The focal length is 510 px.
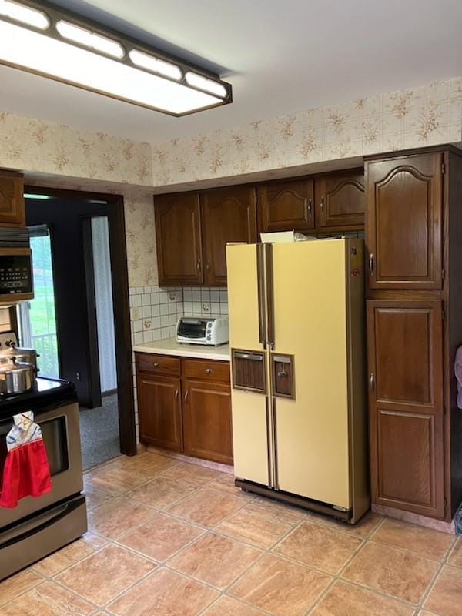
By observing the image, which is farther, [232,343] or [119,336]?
[119,336]

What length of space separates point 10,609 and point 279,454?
5.40ft

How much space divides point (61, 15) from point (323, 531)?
2813mm

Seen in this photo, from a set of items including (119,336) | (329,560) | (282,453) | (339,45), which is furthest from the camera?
(119,336)

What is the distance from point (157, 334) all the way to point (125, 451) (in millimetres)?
1008

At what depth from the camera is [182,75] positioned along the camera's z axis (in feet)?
6.86

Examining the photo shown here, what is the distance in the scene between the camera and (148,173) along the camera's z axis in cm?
379

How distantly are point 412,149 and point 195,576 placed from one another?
99.1 inches

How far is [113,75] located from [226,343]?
2.39 metres

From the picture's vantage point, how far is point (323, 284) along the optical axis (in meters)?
2.88

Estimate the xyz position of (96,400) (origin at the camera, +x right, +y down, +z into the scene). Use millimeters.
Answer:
(-1453, 1004, 5473)

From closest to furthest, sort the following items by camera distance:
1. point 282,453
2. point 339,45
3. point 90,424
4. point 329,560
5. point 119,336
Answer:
1. point 339,45
2. point 329,560
3. point 282,453
4. point 119,336
5. point 90,424

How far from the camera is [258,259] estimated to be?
10.3 feet

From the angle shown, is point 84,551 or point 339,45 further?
point 84,551

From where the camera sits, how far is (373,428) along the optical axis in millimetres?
3023

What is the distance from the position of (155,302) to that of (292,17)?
9.31ft

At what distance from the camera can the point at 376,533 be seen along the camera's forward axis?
114 inches

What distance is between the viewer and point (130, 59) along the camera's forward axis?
1.90 metres

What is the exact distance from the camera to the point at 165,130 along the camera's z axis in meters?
3.41

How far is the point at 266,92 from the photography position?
2.69 metres

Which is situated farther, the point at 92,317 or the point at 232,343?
the point at 92,317

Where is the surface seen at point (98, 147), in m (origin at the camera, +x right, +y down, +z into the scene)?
(-0.89, -1.08, 3.41)

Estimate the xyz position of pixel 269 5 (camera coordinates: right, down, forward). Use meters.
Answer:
(0.13, -1.05, 1.76)
